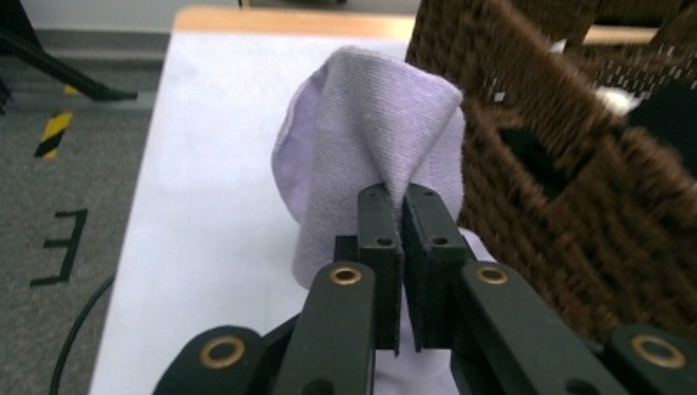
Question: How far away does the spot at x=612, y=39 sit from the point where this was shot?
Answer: Approx. 0.308 metres.

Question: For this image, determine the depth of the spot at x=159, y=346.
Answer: Approx. 0.179 metres.

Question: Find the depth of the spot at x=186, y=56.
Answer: Approx. 0.332 metres.

